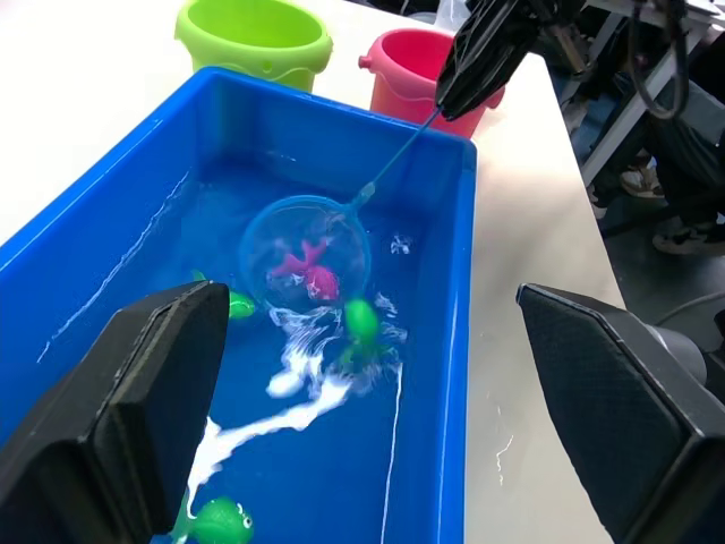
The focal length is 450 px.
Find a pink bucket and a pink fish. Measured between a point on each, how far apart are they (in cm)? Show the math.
Pink bucket: at (409, 91), depth: about 27.9 cm
Pink fish: at (321, 282), depth: about 22.9 cm
Gap in the image plane: about 13.1 cm
Depth gap = 27.9 - 22.9 = 5.0 cm
Distance = sqrt(gap in the image plane^2 + depth gap^2) = sqrt(13.1^2 + 5.0^2) = 14.0 cm
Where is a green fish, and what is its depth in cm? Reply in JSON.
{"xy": [242, 306], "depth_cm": 21.1}
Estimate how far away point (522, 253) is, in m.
0.332
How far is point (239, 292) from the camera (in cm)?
22.0
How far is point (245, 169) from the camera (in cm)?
29.7
